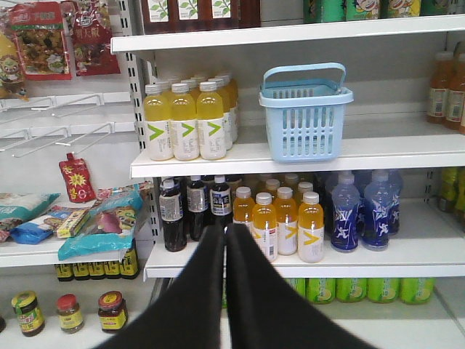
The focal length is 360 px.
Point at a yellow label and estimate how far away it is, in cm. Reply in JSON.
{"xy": [109, 323], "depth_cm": 106.6}
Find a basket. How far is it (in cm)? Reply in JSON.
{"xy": [304, 109], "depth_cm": 75.9}
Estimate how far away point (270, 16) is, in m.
1.055
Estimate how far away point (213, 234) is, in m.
0.108
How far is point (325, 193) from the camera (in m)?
1.033
